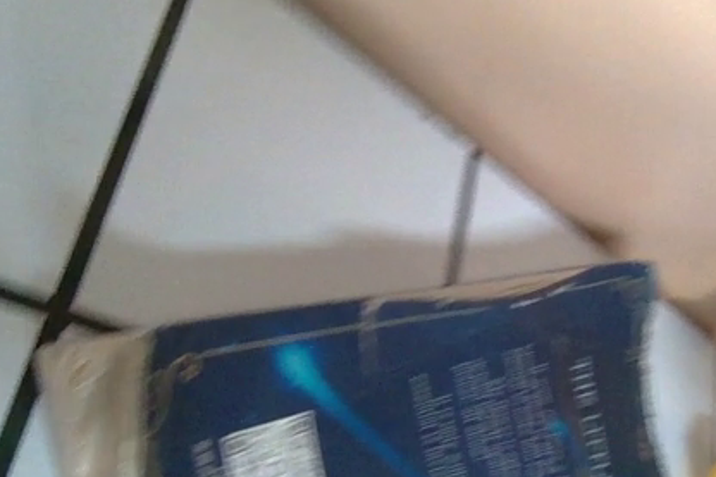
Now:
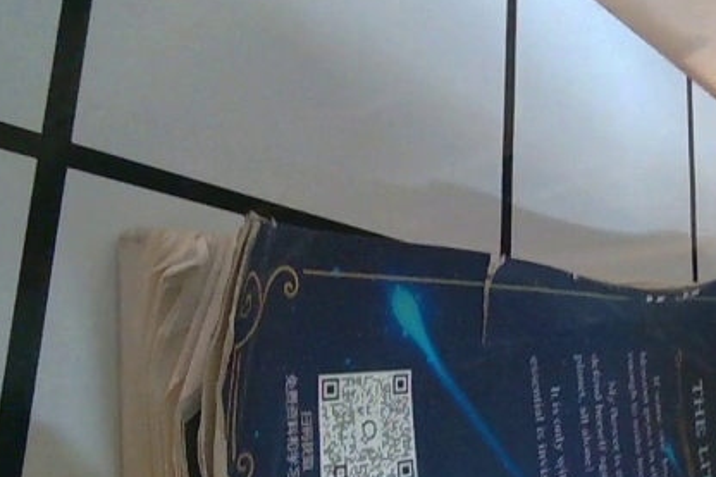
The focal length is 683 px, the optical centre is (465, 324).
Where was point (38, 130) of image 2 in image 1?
[45, 300]
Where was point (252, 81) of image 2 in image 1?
[228, 264]
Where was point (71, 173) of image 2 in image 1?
[67, 330]
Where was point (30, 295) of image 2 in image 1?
[13, 425]
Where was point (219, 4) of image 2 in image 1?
[213, 203]
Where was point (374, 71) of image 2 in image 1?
[333, 259]
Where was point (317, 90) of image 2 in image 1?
[282, 273]
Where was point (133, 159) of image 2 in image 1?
[119, 322]
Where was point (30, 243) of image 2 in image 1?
[22, 384]
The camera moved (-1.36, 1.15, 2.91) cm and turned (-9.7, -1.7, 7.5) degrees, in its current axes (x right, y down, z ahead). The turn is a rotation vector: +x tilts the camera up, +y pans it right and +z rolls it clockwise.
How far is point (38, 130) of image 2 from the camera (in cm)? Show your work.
In image 1: (45, 300)
Lens distortion: small
Corrected for the turn = (45, 300) rotated by (9.7, 1.7, -7.5) degrees = (60, 238)
Parallax in y = 238 - 130 = 108 px
Pixels from centre = 238 - 324 = -86 px
Depth = (focal length · move down - pixels from centre · move ahead) / parallax = (683 · 1.15 - (-86) · 2.91) / 108 = (785.45 - (-250.26)) / 108 = 1035.71 / 108 = 9.6 cm
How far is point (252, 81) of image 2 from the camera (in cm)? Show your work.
In image 1: (228, 264)
Lens distortion: small
Corrected for the turn = (228, 264) rotated by (9.7, 1.7, -7.5) degrees = (231, 177)
Parallax in y = 177 - 81 = 96 px
Pixels from centre = 177 - 324 = -147 px
Depth = (focal length · move down - pixels from centre · move ahead) / parallax = (683 · 1.15 - (-147) · 2.91) / 96 = (785.45 - (-427.77)) / 96 = 1213.22 / 96 = 12.6 cm
